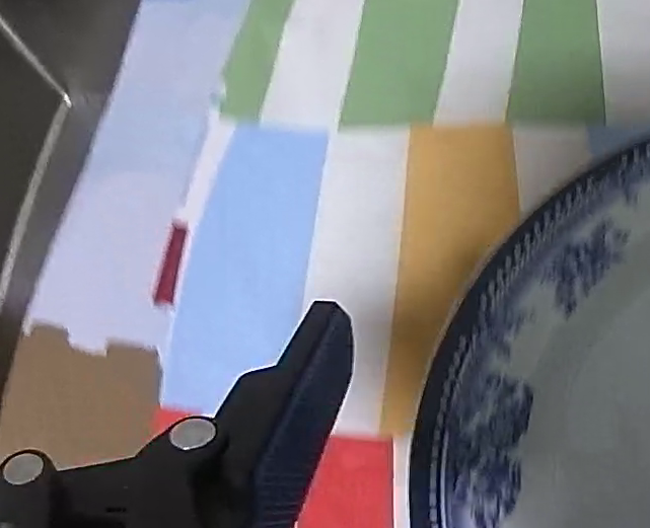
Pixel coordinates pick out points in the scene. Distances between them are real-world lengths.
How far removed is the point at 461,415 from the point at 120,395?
5.12 inches

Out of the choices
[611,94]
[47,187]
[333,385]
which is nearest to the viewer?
[333,385]

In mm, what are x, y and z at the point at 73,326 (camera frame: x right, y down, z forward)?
(-105, 29, 243)

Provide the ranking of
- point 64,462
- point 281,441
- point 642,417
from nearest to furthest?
point 281,441 → point 642,417 → point 64,462

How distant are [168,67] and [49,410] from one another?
16.1 centimetres

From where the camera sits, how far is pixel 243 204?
8.82 inches

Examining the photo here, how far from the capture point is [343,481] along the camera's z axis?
183 mm

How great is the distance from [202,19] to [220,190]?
108 mm

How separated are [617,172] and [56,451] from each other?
22.6 cm

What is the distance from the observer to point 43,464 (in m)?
0.081

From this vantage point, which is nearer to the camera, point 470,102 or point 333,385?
point 333,385

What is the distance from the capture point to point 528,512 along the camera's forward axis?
0.145m

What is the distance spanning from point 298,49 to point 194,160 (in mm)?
62

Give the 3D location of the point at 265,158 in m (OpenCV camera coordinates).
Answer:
(-0.023, -0.038, 0.229)

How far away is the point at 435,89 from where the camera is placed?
22.1 centimetres

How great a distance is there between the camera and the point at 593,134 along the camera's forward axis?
195 mm

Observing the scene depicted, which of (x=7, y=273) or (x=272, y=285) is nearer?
(x=272, y=285)

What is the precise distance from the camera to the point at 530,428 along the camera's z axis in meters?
0.153

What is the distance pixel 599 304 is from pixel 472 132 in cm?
8.0

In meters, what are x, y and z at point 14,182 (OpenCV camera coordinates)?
(-0.176, -0.035, 0.316)

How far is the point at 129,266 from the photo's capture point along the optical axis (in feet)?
0.790

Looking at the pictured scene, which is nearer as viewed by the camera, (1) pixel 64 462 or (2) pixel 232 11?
(1) pixel 64 462

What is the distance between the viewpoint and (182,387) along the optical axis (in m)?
0.207
